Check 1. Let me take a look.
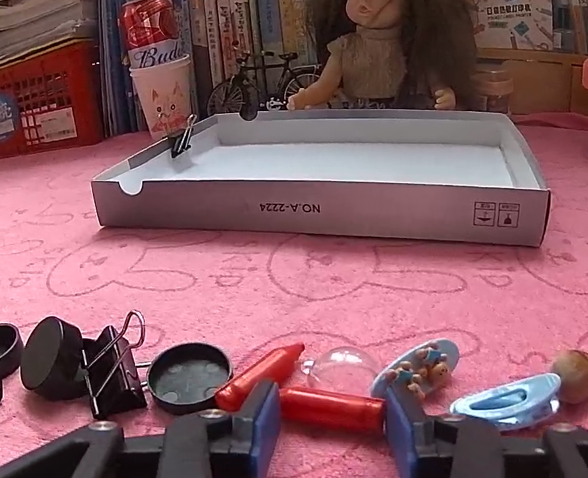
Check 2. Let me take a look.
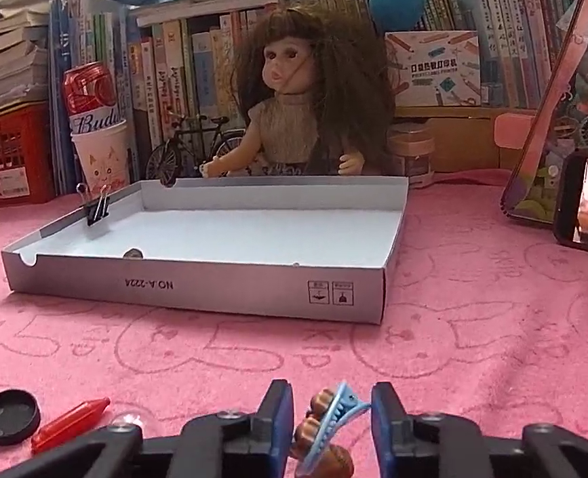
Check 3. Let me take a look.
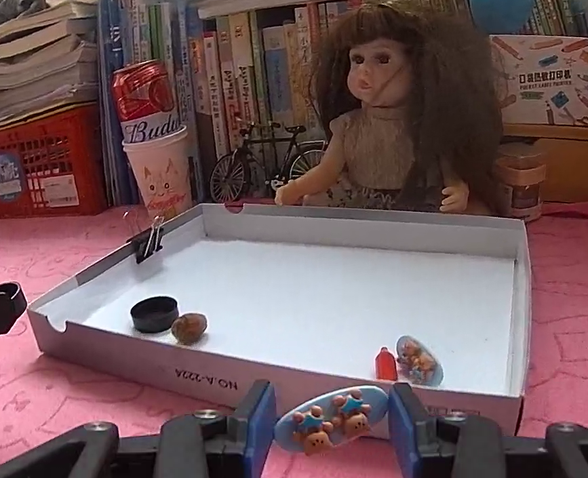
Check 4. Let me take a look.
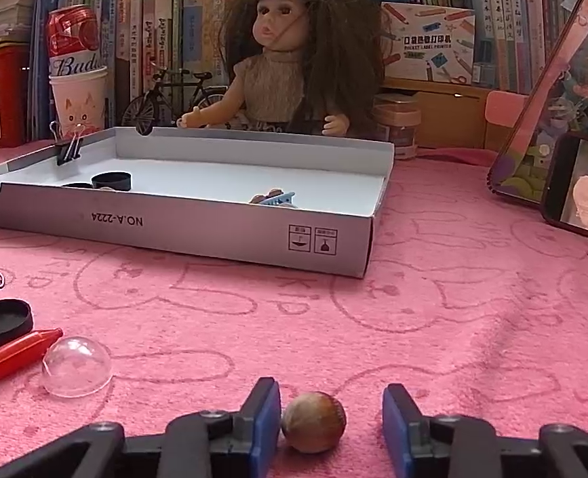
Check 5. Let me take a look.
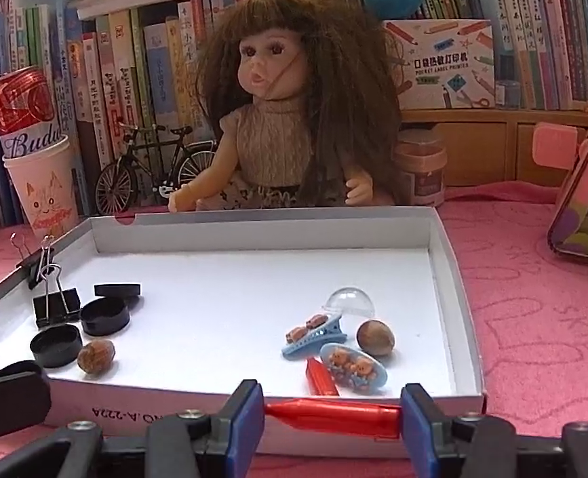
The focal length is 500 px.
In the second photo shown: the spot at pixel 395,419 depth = 4.0 inches.
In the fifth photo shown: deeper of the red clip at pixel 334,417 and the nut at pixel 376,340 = The nut.
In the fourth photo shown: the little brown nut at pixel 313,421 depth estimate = 5.9 inches.
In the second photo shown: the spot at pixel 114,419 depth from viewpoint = 8.8 inches.
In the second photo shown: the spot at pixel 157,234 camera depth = 18.7 inches.
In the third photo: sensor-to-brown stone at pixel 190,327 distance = 12.3 inches.
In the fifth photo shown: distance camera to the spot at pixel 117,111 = 22.0 inches.
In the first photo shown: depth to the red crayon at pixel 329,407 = 6.4 inches.
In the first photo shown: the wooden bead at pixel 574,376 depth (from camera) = 6.1 inches.
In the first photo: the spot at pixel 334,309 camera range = 9.3 inches.
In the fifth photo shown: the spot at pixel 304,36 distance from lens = 15.9 inches.
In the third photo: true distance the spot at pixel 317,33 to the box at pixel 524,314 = 16.7 inches.
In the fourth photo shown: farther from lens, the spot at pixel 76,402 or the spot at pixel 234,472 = The spot at pixel 76,402.
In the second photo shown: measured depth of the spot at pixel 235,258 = 16.0 inches.
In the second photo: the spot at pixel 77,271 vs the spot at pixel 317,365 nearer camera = The spot at pixel 317,365.
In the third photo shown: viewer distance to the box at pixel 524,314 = 10.1 inches.
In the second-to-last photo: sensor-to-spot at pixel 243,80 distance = 22.1 inches.
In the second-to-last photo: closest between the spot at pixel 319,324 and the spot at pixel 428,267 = The spot at pixel 319,324.
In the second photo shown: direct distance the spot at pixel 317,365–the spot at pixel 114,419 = 4.2 inches.
